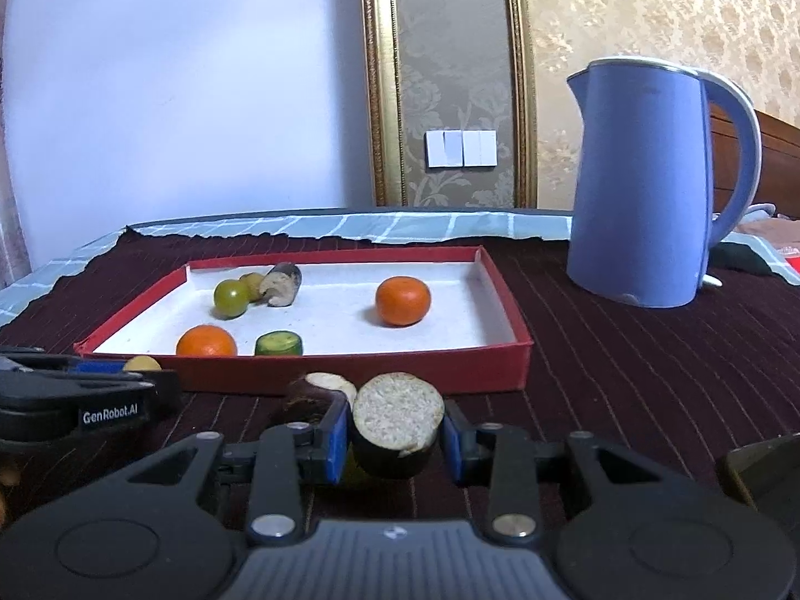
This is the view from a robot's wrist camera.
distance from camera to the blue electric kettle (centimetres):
30.8
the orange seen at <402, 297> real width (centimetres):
4.1
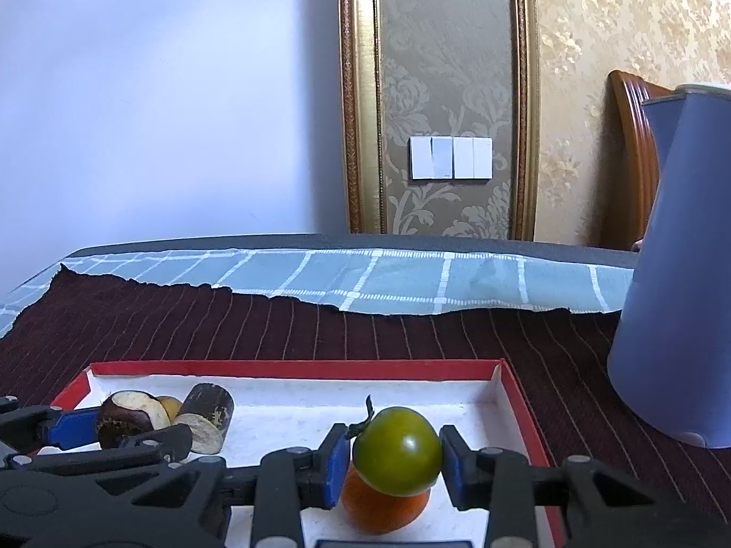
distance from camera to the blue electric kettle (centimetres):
18.4
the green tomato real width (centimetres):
2.8
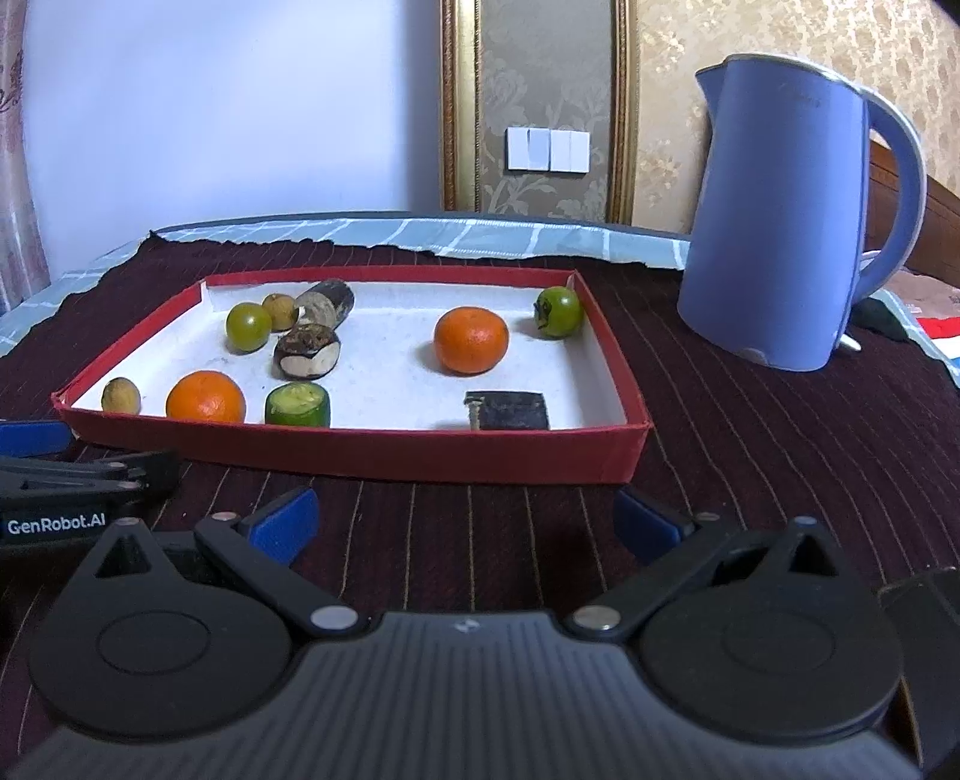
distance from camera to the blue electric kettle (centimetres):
25.3
